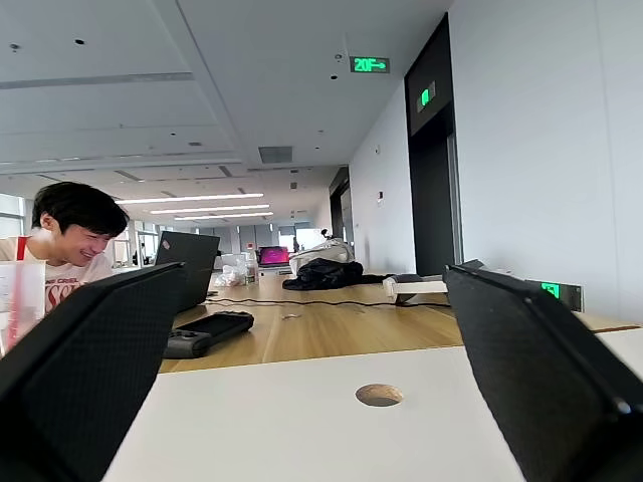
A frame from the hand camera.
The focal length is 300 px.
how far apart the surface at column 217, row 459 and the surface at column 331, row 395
~13.0 centimetres.

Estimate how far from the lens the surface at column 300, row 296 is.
~101.4 centimetres.

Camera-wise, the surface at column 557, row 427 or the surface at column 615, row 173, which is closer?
The surface at column 557, row 427.

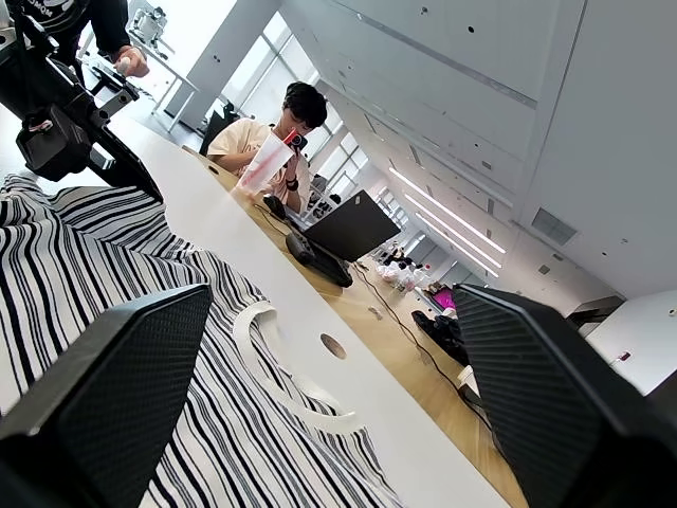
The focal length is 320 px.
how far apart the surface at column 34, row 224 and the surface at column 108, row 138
~9.7 centimetres.

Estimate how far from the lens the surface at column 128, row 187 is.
~29.5 centimetres.

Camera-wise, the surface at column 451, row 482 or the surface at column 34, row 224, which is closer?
The surface at column 34, row 224.

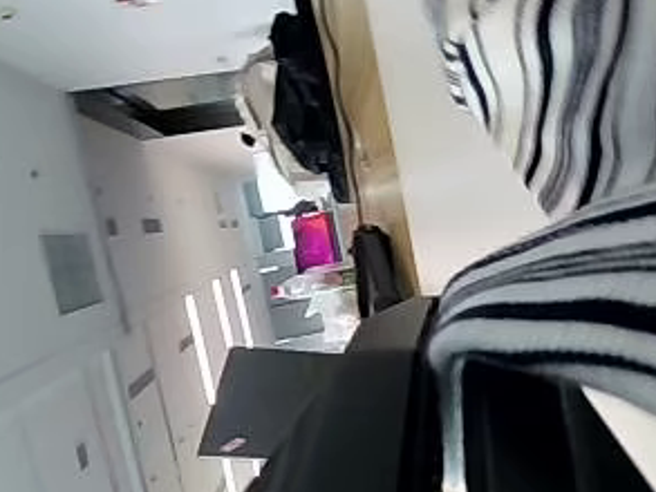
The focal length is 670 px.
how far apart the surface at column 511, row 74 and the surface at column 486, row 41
~1.6 centimetres.

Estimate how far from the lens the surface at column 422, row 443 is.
~6.8 centimetres.

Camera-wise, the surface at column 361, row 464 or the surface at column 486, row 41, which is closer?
The surface at column 361, row 464.

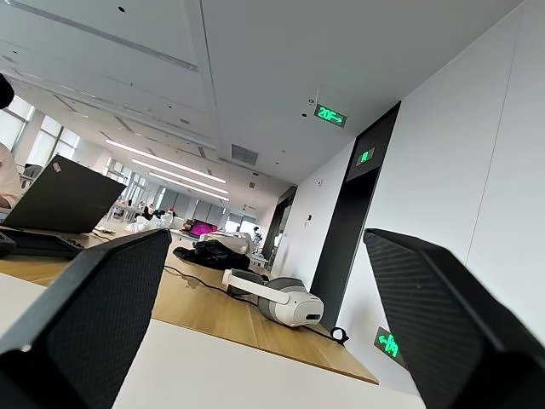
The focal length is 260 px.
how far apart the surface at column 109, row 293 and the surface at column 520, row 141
~156.5 centimetres.

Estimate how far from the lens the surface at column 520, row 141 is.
~110.1 centimetres.

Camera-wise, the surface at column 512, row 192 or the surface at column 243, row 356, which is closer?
The surface at column 243, row 356.

